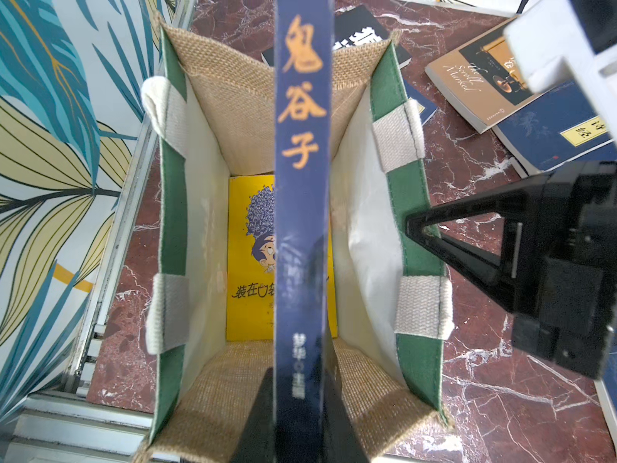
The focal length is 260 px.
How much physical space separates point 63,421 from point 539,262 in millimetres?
513

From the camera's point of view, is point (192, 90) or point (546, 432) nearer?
point (192, 90)

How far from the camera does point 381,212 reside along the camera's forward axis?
223 mm

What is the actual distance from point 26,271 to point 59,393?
171 millimetres

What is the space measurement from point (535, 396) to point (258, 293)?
1.313 feet

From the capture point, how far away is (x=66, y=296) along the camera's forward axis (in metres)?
0.352

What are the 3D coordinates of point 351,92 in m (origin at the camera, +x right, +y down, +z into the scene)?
(0.038, -0.115, 0.230)

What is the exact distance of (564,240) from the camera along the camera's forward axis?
0.381 feet

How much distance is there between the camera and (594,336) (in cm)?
10.2

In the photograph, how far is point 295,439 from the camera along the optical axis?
64 mm

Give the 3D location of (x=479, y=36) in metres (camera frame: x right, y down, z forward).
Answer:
(0.306, -0.328, 0.477)

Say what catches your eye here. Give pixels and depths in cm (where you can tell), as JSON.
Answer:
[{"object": "navy book", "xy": [302, 160]}, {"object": "canvas bag", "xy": [240, 104], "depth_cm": 22.5}, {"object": "yellow book", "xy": [248, 261], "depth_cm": 35.1}, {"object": "aluminium frame rail", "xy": [119, 240], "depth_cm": 40.2}]

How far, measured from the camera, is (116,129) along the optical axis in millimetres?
402

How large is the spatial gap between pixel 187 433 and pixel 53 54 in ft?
1.327

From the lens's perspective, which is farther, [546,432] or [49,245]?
[546,432]

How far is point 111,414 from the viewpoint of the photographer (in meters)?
0.324

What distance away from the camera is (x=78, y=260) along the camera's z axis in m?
0.366

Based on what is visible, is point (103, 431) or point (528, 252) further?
point (103, 431)
